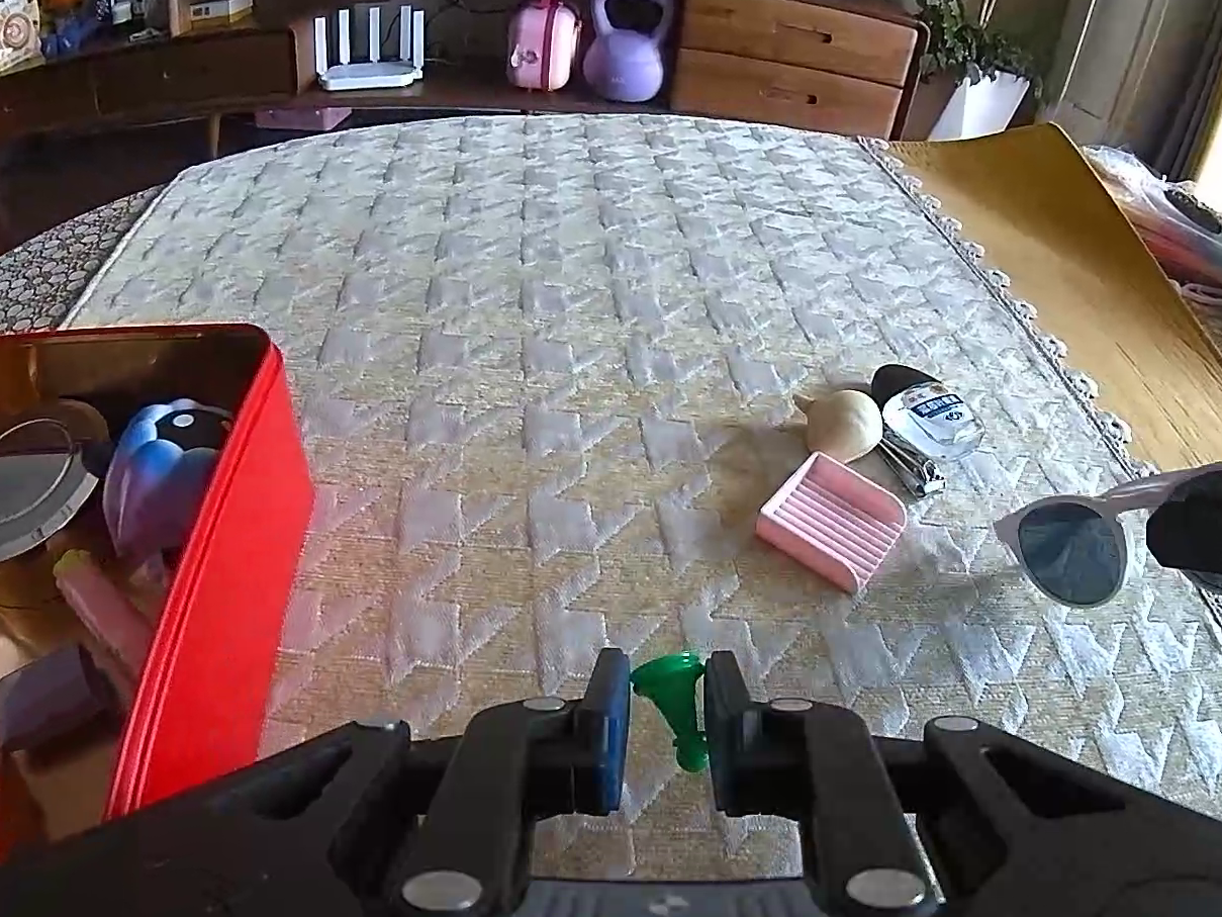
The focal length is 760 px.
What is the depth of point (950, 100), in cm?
142.4
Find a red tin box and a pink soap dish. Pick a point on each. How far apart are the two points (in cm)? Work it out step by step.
Red tin box: at (260, 503), depth ≈ 18.4 cm
Pink soap dish: at (827, 518), depth ≈ 25.8 cm
Difference across the image ≈ 16.5 cm
Depth difference = 25.8 - 18.4 = 7.4 cm
Straight-line distance = sqrt(difference across the image^2 + depth difference^2) = sqrt(16.5^2 + 7.4^2) = 18.1 cm
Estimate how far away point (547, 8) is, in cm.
134.0
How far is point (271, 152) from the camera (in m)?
0.419
